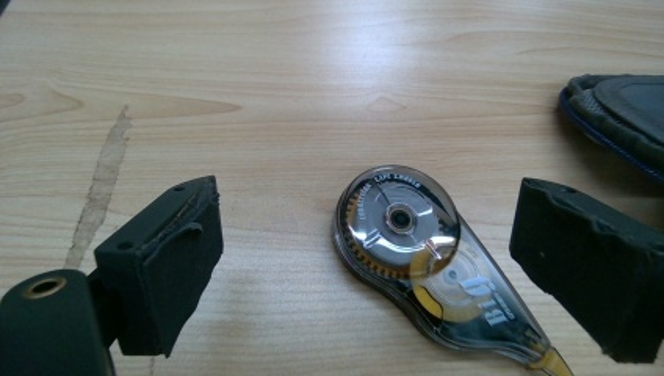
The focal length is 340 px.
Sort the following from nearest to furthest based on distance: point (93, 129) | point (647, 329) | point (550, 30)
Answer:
point (647, 329) < point (93, 129) < point (550, 30)

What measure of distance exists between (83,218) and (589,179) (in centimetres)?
23.0

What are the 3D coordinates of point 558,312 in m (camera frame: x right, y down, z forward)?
(0.090, 0.050, 0.134)

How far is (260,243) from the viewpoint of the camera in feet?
0.440

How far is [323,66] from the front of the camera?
18.7 cm

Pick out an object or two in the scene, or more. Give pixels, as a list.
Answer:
- clear correction-tape dispenser (423, 259)

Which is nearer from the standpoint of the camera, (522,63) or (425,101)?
(425,101)

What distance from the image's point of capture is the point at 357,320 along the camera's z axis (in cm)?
12.4

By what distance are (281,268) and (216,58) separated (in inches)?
4.69

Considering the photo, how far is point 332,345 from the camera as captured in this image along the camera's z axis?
119mm

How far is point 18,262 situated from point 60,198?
0.086 feet

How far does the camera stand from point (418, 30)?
213 millimetres

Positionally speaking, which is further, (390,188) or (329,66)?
(329,66)

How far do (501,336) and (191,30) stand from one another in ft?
0.682

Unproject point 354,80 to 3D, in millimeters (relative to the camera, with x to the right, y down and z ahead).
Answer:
(12, -58, 184)

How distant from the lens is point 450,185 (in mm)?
158

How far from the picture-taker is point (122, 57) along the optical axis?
17.3cm

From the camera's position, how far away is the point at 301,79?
0.590 ft
